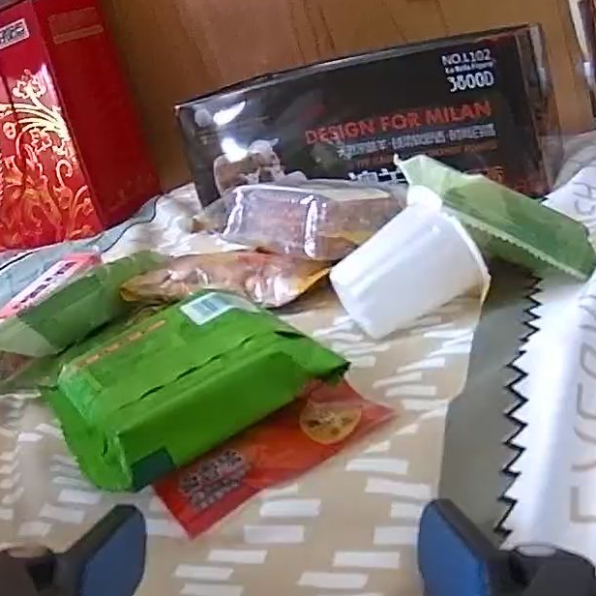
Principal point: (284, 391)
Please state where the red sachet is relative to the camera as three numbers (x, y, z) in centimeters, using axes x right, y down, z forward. (-0.3, 2.9, 19.8)
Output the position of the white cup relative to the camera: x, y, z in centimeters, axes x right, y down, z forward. (4.3, -2.6, 23.7)
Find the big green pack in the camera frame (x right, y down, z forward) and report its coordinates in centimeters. (-2.7, 1.0, 19.8)
